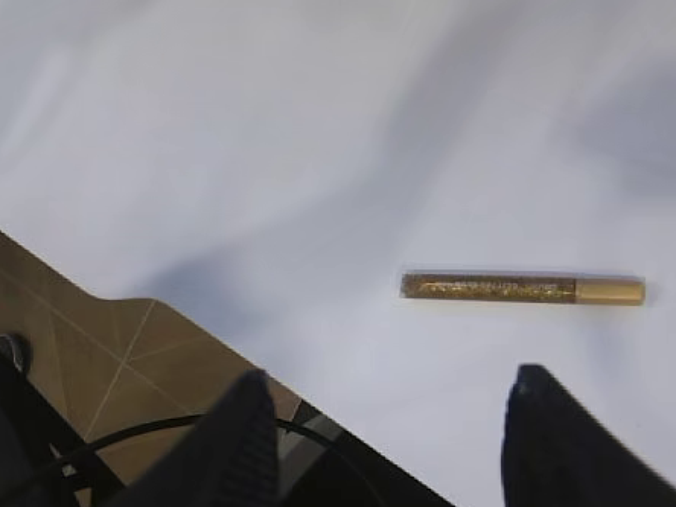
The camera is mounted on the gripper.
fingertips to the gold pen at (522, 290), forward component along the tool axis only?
0.245 meters
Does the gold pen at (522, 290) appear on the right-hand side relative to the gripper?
Yes
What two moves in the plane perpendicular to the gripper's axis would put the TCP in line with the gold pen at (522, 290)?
0.077 meters to the right, then 0.119 meters down
